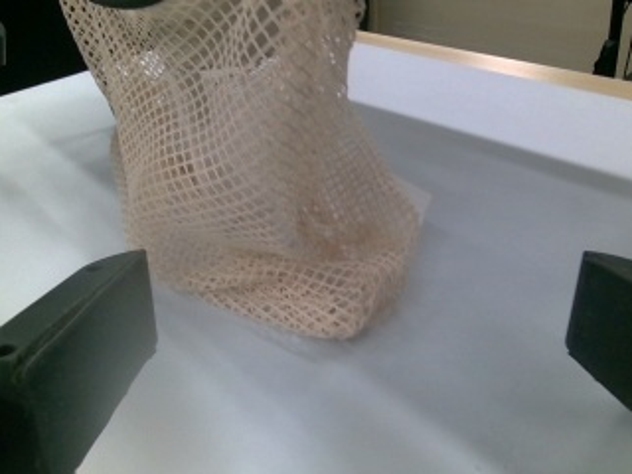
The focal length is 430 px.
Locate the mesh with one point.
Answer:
(249, 178)

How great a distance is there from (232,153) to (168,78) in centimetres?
4.2

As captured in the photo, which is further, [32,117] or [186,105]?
[32,117]

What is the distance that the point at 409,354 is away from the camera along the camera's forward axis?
0.633 ft

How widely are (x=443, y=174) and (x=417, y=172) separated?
0.059 ft

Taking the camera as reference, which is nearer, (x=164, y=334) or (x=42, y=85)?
(x=164, y=334)

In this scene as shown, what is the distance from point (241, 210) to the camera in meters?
0.19

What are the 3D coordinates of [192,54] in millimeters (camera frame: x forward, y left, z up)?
(170, 49, 73)

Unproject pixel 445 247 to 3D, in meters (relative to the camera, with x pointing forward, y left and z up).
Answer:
(0.244, -0.074, -0.006)

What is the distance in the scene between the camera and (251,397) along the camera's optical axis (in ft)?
0.60

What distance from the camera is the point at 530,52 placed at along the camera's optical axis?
1.81 metres

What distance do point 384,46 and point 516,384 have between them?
464 mm

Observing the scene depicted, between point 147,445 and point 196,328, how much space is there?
0.06 metres

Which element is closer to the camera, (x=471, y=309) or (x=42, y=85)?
(x=471, y=309)

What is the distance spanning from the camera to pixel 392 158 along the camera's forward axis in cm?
32.3

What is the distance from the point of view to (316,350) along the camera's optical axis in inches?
7.86

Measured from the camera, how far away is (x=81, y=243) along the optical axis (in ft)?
0.92

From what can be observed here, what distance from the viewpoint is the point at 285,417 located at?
0.18m
